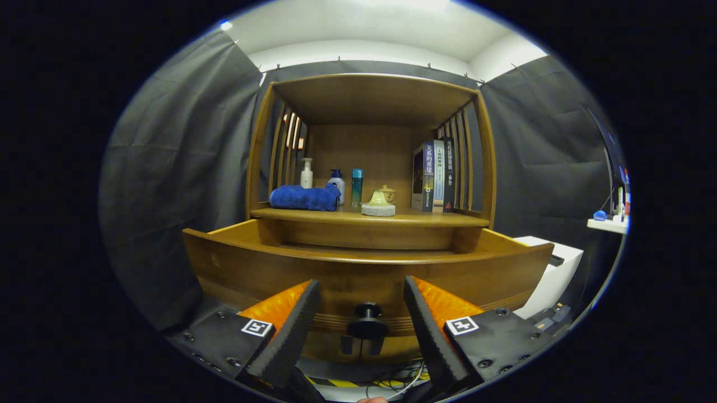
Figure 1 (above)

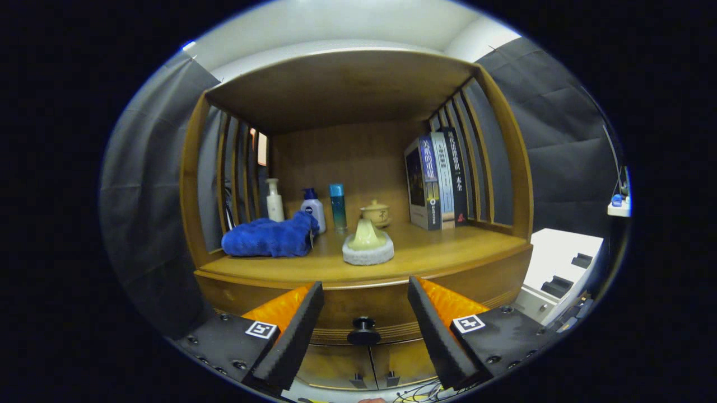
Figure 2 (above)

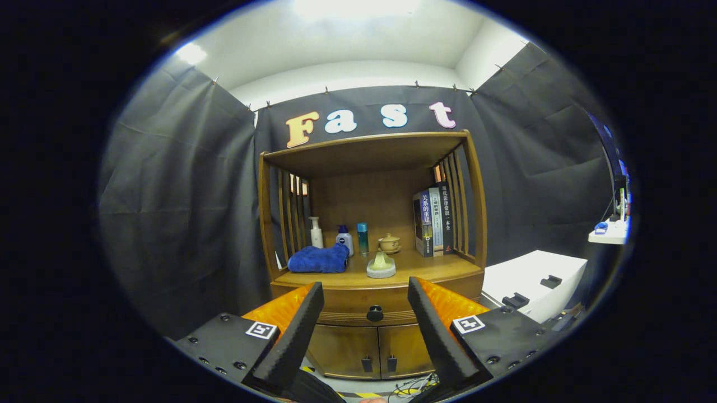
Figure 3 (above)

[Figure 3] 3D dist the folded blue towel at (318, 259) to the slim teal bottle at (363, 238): 24.5 centimetres
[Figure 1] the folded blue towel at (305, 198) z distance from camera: 43.0 centimetres
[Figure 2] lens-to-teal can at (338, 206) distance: 49.5 centimetres
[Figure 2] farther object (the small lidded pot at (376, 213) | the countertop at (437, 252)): the small lidded pot
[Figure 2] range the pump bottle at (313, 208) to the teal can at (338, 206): 6.7 centimetres
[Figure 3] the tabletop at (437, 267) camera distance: 45.8 centimetres
